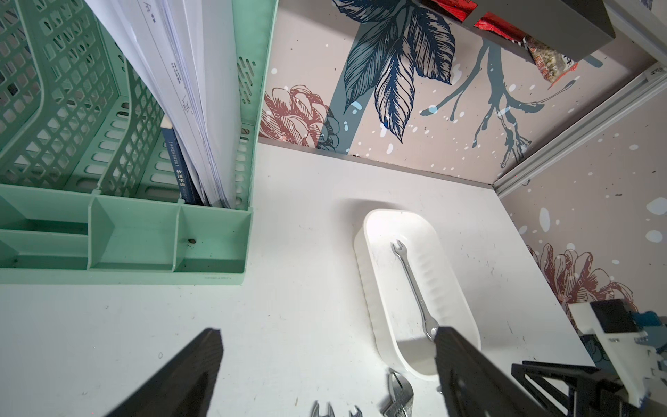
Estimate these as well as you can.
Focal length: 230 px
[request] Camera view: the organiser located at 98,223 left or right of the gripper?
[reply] left
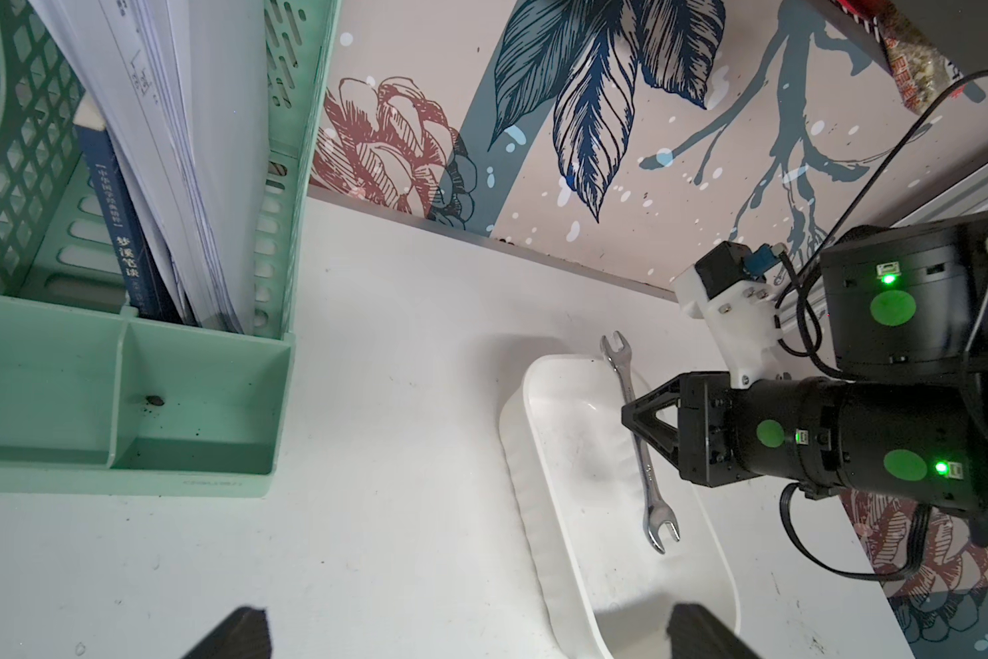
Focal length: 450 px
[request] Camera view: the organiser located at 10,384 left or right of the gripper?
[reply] left
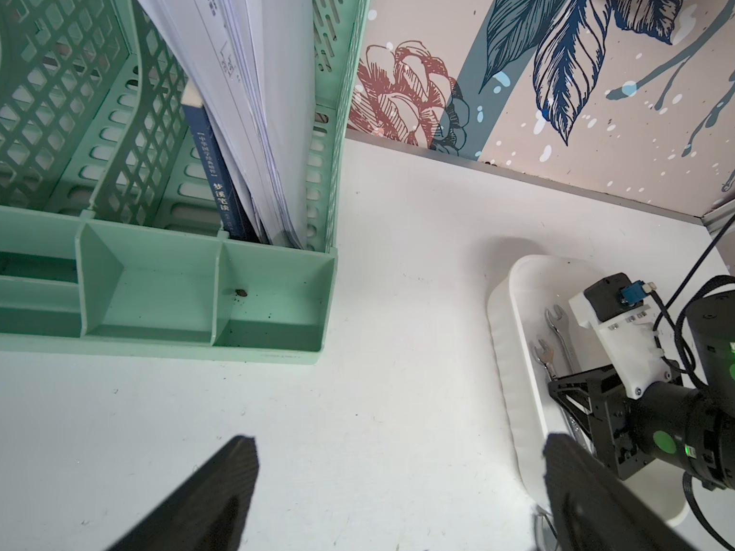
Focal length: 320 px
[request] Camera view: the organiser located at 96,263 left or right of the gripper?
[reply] left
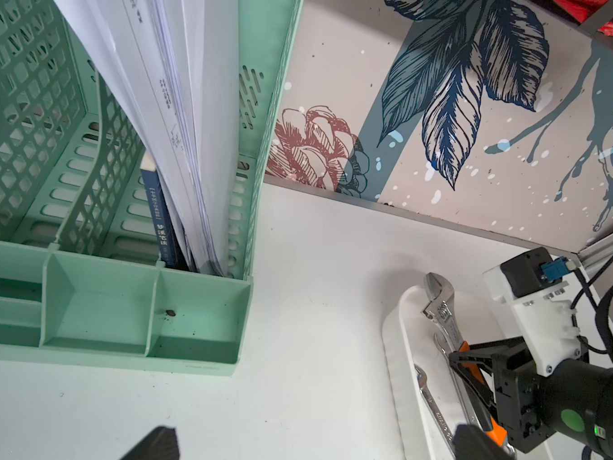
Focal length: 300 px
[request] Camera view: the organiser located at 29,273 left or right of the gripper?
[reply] left
